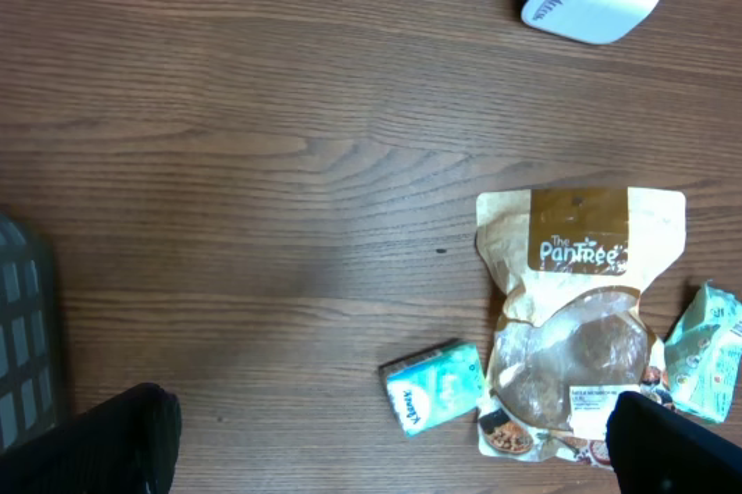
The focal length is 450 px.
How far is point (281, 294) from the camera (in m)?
0.351
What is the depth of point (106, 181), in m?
0.324
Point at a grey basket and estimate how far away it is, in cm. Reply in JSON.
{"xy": [4, 405], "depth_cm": 23.3}
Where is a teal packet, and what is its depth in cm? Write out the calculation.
Position in the image: (716, 327)
Opposite edges: (670, 337), (737, 362)
Apparent span = √((737 - 670)² + (362 - 337)²) = 72 px
Physical span ≈ 6.2 cm
Distance from the camera = focal length · physical span / apparent span = 450 · 6.2 / 72 = 38.8 cm
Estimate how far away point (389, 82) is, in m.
0.356
